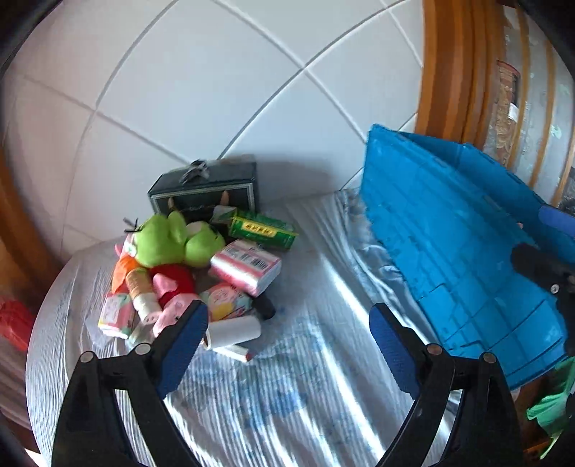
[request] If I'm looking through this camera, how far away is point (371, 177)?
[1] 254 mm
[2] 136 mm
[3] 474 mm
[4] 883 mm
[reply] 3
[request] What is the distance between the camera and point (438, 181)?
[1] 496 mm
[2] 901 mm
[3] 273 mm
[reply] 3
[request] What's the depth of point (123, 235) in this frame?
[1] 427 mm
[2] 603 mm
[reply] 2
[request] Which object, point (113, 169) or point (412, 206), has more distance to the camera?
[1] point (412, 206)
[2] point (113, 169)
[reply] 2
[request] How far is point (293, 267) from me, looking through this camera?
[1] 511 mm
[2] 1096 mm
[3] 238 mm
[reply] 1
